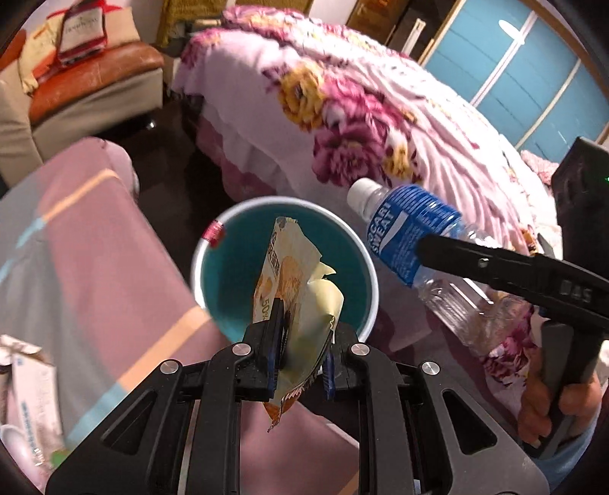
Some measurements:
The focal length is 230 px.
Along the viewing direction, how far away is the crumpled yellow snack wrapper near (295, 289)?
a) 62 millimeters
b) 104 millimeters
c) 173 millimeters
d) 37 millimeters
b
How far does the camera sit from the spot at (161, 105)?
a) 826 millimeters
b) 1331 millimeters
c) 513 millimeters
a
Okay, the spot at (341, 352) versus the spot at (120, 389): which one's closer to the camera?
a) the spot at (120, 389)
b) the spot at (341, 352)
b
Range to the teal bin near (238, 270)?
a) 285 millimeters
b) 407 millimeters
b
distance from the teal bin near (238, 270) to the spot at (284, 187)?
a) 197 millimeters
b) 334 millimeters
a
Is the separation between the spot at (284, 187) and the camera under 600 millimeters?
a) Yes
b) No
a
What is the distance between the spot at (279, 422) and the crumpled yellow snack wrapper near (295, 289), measured point to point?
a) 129 millimeters
b) 67 millimeters
a
Depth of the spot at (226, 379) from the viewer?
a) 33 millimeters
b) 61 millimeters
b
